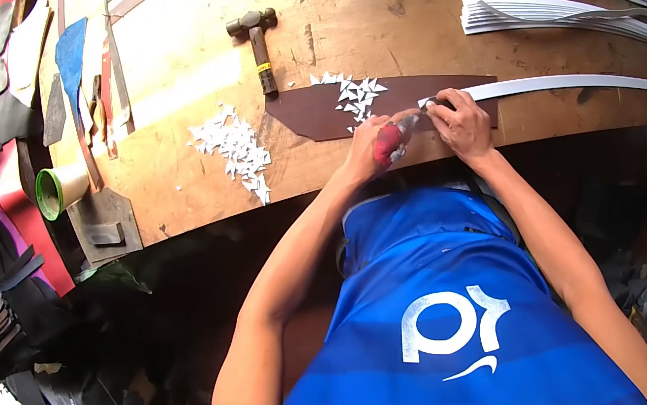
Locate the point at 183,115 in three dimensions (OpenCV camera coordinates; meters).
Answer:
(-0.284, -0.174, 0.542)

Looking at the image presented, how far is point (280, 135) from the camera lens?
21.13 inches

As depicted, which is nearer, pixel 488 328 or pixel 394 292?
pixel 488 328

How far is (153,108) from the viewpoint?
0.543 metres

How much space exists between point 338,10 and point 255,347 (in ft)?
1.697

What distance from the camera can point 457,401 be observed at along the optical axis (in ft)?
0.531

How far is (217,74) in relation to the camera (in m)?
0.510

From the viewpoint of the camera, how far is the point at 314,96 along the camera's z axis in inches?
19.95

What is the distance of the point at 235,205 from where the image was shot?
1.936 feet

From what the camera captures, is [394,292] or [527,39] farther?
[527,39]

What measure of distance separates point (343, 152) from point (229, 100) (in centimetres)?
23.6

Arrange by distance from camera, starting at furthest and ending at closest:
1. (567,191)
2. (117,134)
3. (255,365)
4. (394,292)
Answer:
1. (567,191)
2. (117,134)
3. (394,292)
4. (255,365)

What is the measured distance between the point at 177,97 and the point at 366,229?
0.452 m

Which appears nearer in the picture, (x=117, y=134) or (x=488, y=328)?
(x=488, y=328)

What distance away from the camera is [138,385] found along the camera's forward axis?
1207 millimetres

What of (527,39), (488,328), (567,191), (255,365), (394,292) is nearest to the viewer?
(488,328)

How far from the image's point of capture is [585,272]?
23.8 cm

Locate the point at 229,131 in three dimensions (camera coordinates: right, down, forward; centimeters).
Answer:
(-18.0, -13.4, 54.1)

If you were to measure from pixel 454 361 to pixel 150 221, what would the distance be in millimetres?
663

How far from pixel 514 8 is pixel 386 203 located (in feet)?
1.435

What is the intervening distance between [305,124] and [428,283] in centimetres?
34.8

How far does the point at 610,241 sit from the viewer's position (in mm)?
1178

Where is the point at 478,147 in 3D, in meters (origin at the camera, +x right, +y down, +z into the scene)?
(0.229, -0.087, 0.408)
